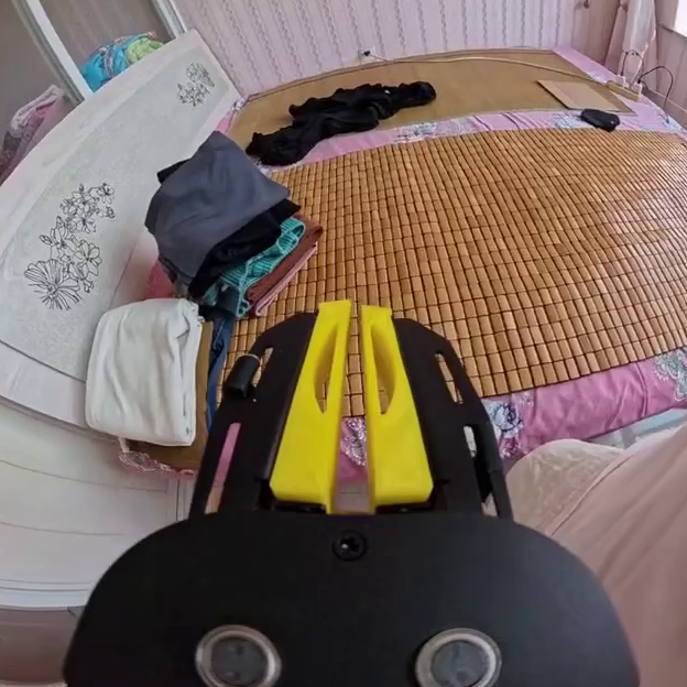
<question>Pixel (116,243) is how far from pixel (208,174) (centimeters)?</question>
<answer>50.2 cm</answer>
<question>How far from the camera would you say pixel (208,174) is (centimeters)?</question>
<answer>63.4 cm</answer>
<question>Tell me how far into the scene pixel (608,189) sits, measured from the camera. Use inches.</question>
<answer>26.1 in</answer>
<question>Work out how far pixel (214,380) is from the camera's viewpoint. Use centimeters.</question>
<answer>67.3 cm</answer>
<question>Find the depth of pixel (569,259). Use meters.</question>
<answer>0.623 m</answer>
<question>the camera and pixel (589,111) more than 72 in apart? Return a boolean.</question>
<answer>False</answer>
